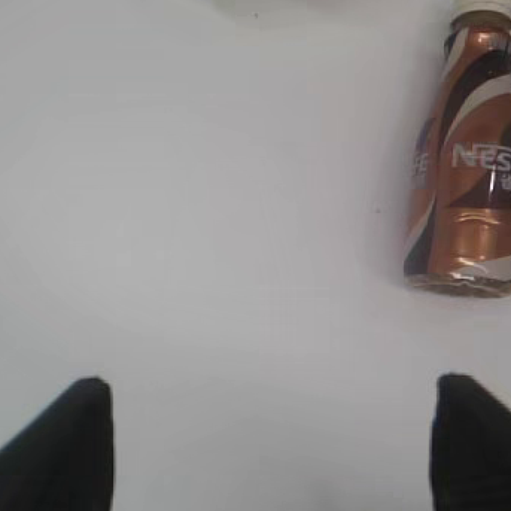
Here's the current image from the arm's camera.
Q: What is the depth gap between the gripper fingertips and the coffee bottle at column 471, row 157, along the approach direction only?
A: 0.247 metres from the fingertips.
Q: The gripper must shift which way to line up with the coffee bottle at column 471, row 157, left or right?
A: Confirmed: right.
